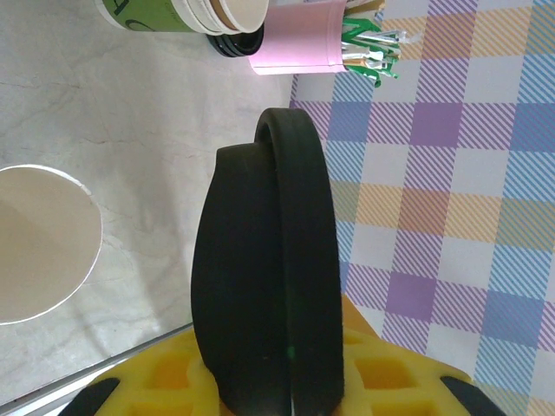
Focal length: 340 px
<question>From the camera, how far is the spot at (x=161, y=40)?</question>
<answer>~38.6 cm.</answer>
<question>Which is more close to camera, the spot at (x=519, y=243) or the spot at (x=173, y=140)?</question>
<answer>The spot at (x=173, y=140).</answer>
<question>the spot at (x=529, y=163) vs the spot at (x=244, y=157), which is further away</question>
<answer>The spot at (x=529, y=163).</answer>
